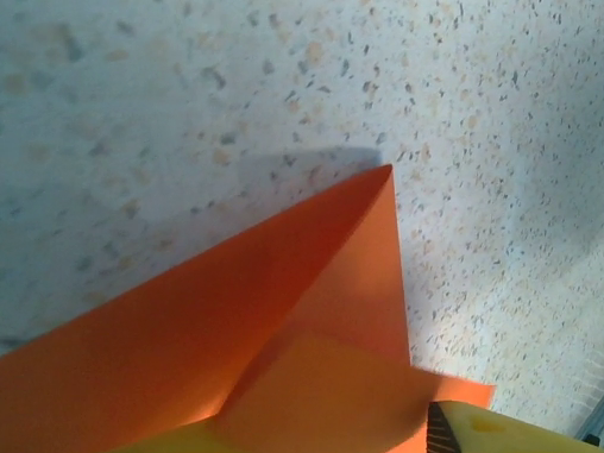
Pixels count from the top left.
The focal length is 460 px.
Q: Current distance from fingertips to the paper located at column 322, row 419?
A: Looks like 0.6 inches.
